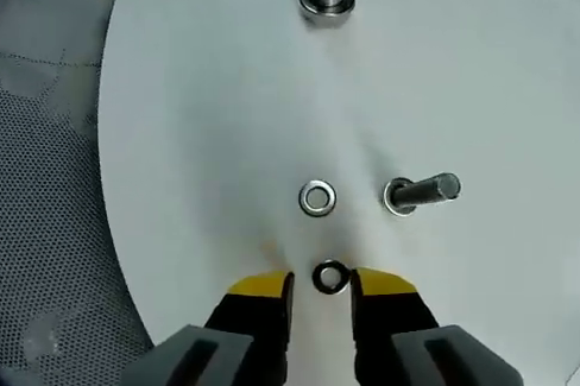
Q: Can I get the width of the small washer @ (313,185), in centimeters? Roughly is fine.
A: Maybe 2 centimeters.
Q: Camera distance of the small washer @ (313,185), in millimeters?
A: Close to 128 millimeters.
